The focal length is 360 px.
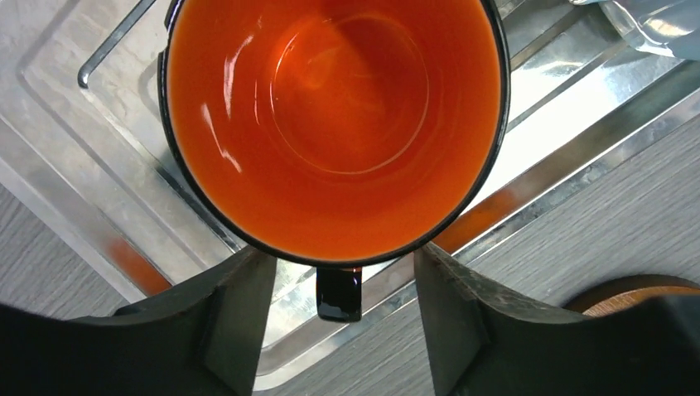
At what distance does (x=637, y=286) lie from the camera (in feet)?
0.592

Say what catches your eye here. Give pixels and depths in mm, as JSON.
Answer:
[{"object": "orange cup", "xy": [338, 123], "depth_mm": 137}, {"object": "dark handle", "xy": [339, 293], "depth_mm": 118}]

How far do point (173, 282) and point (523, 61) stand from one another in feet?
0.709

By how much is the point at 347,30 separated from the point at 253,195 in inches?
2.74

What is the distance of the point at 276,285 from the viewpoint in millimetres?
202

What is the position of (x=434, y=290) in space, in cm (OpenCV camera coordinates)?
(2.7, 2.9, 11.3)

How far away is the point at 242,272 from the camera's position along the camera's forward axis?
0.341ft

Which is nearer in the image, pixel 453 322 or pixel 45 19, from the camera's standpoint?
pixel 453 322

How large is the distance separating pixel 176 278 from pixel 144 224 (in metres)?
0.036

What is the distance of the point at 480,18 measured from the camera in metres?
0.085

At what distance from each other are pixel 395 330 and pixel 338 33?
0.526 ft

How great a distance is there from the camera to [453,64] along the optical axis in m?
0.104

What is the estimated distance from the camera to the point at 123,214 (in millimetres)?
195

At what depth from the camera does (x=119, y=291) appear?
0.670ft

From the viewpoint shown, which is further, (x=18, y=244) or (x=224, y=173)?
(x=18, y=244)

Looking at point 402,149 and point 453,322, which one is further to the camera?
point 402,149

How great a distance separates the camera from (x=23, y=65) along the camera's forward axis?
0.574 ft

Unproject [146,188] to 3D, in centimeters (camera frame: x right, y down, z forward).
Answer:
(-10.9, -0.5, 19.0)
